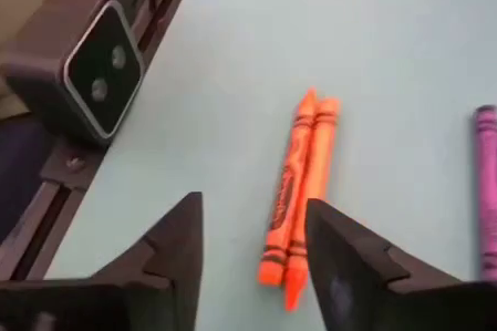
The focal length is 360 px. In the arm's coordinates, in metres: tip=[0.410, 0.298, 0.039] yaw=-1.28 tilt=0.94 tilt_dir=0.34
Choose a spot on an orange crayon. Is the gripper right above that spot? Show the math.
Orange crayon: pixel (271, 266)
Going straight down, the gripper lands at: (258, 245)
Offset right in the picture ≈ 0.004 m
Offset up in the picture ≈ -0.011 m
Picture right, in the arm's axes = (cos(yaw), sin(yaw)) = (cos(-1.28), sin(-1.28)) = (0.287, -0.958)
Picture up, in the arm's axes = (-sin(yaw), cos(yaw)) = (0.958, 0.287)
Move = offset right × picture right + offset up × picture up = 0.004 × (0.287, -0.958) + (-0.011) × (0.958, 0.287) = (-0.009, -0.007) m
New position = tip + move = (0.410, 0.298) + (-0.009, -0.007) = (0.401, 0.291) m
Length of the move = √((-0.009)² + (-0.007)²) = 0.011 m
Lined up (within 0.02 m)? 0.011 < 0.02, so yes
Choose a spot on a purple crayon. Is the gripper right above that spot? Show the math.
Purple crayon: pixel (496, 261)
Going straight down, the gripper lands at: (258, 245)
Offset right in the picture ≈ 0.084 m
Offset up in the picture ≈ -0.008 m
Picture right, in the arm's axes = (cos(yaw), sin(yaw)) = (cos(-1.28), sin(-1.28)) = (0.287, -0.958)
Picture up, in the arm's axes = (-sin(yaw), cos(yaw)) = (0.958, 0.287)
Move = offset right × picture right + offset up × picture up = 0.084 × (0.287, -0.958) + (-0.008) × (0.958, 0.287) = (0.016, -0.083) m
New position = tip + move = (0.410, 0.298) + (0.016, -0.083) = (0.426, 0.215) m
Length of the move = √(0.016² + (-0.083)²) = 0.085 m
Lined up (within 0.02 m)? 0.085 ≥ 0.02, so no
